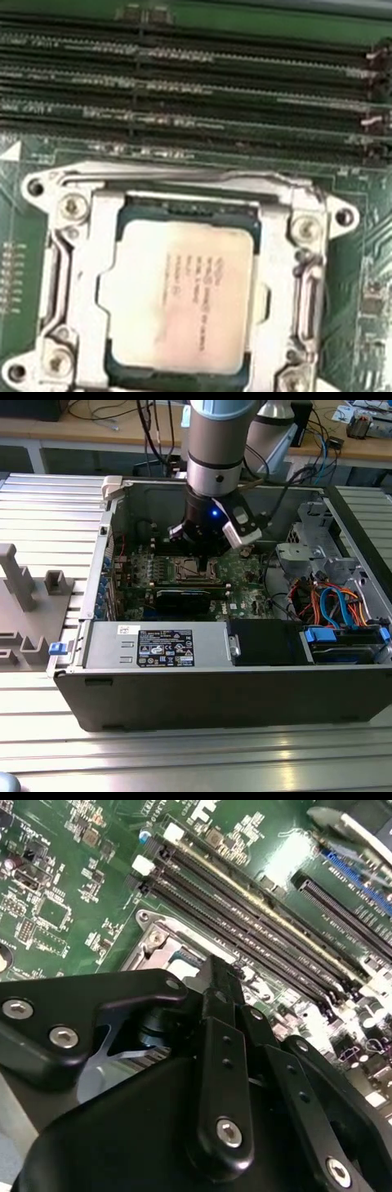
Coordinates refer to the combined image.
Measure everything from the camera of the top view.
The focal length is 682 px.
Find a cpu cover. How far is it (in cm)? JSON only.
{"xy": [68, 303], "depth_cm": 20.1}
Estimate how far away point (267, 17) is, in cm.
20.9
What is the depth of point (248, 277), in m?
0.199
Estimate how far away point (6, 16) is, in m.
0.208
